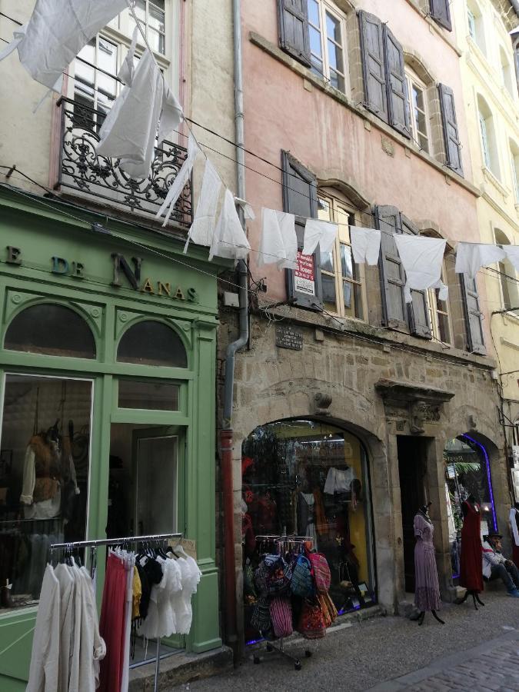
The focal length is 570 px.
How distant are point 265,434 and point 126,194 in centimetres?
318

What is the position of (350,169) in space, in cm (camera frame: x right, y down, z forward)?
(140, -272, 888)

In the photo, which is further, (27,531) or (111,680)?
(27,531)

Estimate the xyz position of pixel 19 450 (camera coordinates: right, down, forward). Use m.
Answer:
(-1.99, 0.87, 4.76)

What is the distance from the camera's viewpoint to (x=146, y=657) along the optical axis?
5.10 m

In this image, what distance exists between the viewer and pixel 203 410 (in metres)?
5.85

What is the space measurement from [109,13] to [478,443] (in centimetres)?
958

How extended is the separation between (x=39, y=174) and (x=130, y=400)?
7.27 ft

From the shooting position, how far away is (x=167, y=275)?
231 inches

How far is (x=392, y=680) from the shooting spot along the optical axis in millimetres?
5211

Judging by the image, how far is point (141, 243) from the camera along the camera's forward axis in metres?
5.62

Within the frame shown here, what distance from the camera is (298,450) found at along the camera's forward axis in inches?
289

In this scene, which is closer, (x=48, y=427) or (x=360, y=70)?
(x=48, y=427)

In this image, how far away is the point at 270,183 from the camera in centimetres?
736

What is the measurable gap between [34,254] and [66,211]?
0.48 meters

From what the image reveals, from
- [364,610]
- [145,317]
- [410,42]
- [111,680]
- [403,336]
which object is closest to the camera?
[111,680]

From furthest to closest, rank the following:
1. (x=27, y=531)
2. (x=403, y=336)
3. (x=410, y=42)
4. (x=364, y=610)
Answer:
1. (x=410, y=42)
2. (x=403, y=336)
3. (x=364, y=610)
4. (x=27, y=531)

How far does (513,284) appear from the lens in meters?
13.2

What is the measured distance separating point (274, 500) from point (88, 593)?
12.3 ft

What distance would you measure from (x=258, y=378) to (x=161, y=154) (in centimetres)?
265

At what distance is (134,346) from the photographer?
5.55 m

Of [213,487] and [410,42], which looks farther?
[410,42]

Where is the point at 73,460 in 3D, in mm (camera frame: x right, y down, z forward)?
(-1634, 1003, 5047)
